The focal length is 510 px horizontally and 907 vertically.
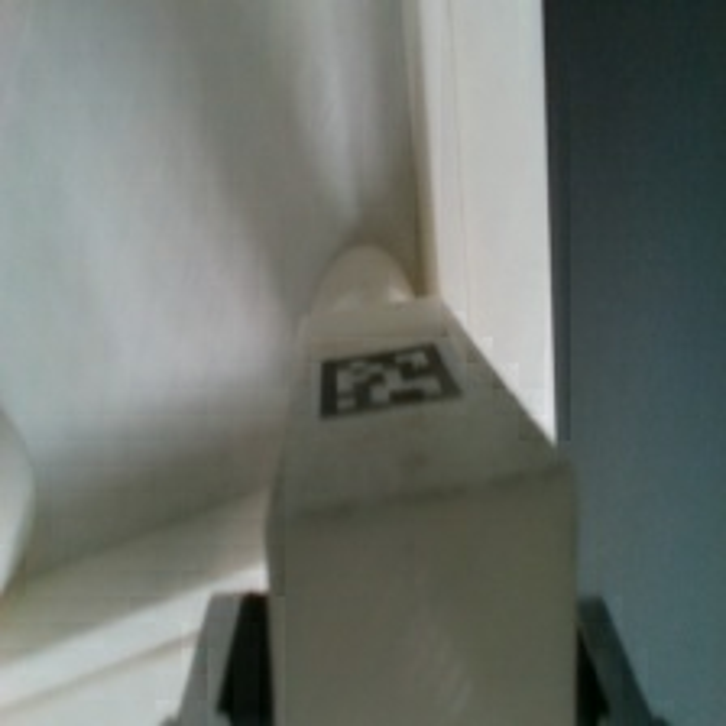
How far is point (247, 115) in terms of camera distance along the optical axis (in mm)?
140

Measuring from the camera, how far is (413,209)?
0.149 m

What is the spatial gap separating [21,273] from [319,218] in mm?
82

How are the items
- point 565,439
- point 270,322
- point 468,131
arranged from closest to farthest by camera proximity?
1. point 468,131
2. point 270,322
3. point 565,439

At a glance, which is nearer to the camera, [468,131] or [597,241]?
[468,131]

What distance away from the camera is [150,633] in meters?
0.139

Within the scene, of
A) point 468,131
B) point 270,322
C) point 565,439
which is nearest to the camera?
point 468,131

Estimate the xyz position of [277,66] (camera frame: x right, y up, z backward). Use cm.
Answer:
(-2.5, 4.4, -13.8)

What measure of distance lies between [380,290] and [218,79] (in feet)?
0.176

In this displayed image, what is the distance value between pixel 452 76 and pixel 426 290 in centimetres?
4.1

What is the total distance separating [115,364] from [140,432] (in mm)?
13

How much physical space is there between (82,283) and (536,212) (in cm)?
12.3

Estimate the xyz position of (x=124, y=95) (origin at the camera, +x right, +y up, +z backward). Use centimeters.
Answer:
(-6.4, 3.9, -13.5)

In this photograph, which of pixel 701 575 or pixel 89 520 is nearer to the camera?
pixel 89 520

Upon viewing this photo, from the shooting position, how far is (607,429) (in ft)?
0.569

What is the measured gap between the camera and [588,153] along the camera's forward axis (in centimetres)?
15.5

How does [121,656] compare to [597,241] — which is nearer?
[121,656]

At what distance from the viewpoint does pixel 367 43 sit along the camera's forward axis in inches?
5.49

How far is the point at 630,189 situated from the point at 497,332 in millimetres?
61

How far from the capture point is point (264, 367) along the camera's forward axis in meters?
0.154

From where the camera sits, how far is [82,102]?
5.30 inches

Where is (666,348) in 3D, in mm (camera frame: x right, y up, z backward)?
(99, 2, -170)

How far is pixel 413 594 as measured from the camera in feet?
0.200
